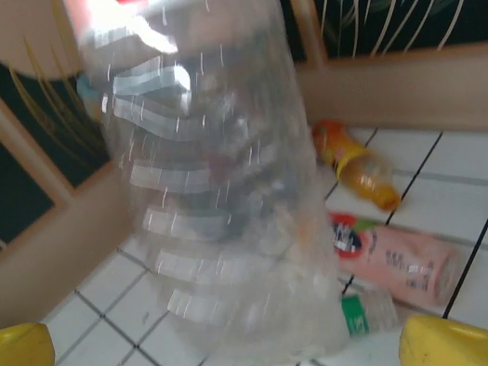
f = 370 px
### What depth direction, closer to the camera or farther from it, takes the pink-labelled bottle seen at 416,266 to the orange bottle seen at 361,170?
farther

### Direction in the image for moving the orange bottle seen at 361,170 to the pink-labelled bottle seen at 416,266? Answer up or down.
down

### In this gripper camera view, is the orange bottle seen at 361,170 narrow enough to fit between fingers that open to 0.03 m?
no

